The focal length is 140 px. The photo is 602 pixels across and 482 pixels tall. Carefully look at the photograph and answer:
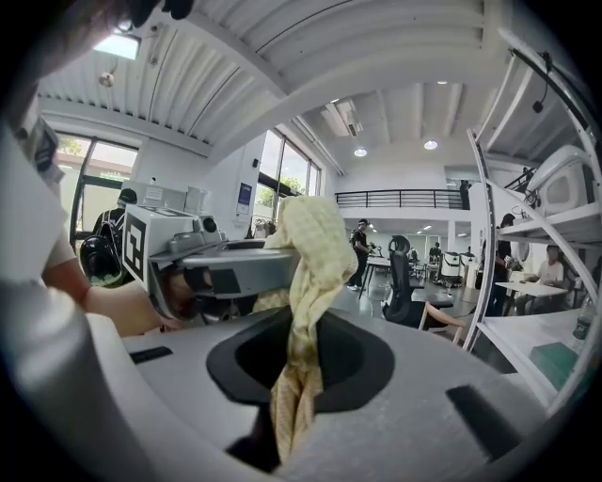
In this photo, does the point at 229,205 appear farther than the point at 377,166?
No

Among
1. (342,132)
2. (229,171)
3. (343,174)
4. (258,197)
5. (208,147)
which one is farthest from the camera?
(343,174)

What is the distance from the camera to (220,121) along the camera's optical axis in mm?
1595

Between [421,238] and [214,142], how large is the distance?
9.652 m

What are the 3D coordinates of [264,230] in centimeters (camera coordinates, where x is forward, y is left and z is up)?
(343.5, 93.3, 15.9)

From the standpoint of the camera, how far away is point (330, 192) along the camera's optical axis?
6.730m

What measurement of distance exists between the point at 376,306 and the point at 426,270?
3.968 meters

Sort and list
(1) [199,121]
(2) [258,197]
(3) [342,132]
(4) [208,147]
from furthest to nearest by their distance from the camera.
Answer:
1. (3) [342,132]
2. (2) [258,197]
3. (4) [208,147]
4. (1) [199,121]

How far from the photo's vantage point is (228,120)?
1576 mm

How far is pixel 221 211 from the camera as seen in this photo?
2.628 meters

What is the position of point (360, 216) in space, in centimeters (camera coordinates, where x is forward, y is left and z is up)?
(651.3, -280.9, 94.5)

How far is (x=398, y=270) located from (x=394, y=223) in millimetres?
6247

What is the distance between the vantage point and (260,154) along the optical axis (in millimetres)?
3257

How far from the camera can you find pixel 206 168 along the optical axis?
7.465 feet

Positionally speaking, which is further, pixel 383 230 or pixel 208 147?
pixel 383 230

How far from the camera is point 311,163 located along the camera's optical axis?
19.314ft

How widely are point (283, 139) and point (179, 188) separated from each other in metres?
3.778

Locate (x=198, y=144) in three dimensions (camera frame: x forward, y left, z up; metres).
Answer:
(1.952, 1.896, 1.672)

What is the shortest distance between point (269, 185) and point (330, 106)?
323.0cm

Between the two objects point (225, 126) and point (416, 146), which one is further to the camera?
point (416, 146)

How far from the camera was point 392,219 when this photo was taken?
5.832 m

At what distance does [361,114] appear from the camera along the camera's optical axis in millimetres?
4110

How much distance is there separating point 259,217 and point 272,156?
6.831ft
